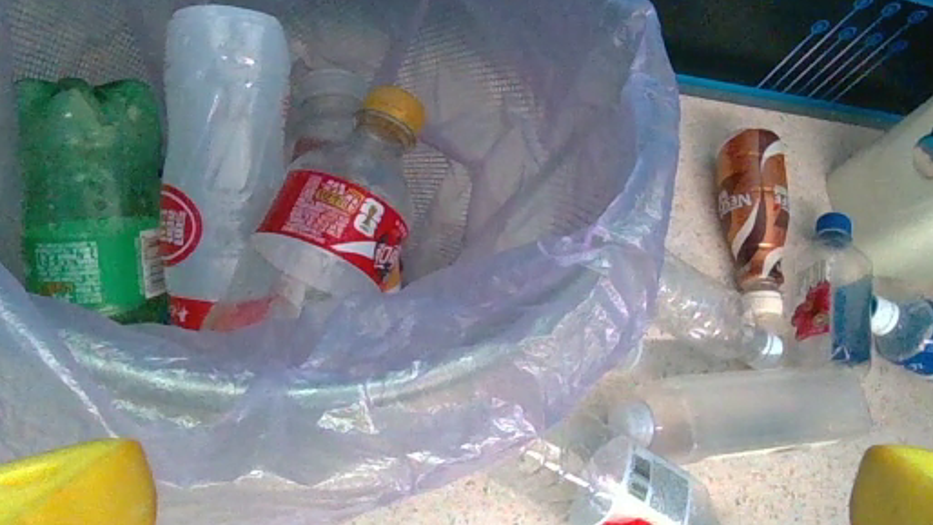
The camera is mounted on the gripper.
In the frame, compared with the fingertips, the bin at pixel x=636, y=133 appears higher.
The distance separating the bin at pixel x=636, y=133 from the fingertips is 140 mm.
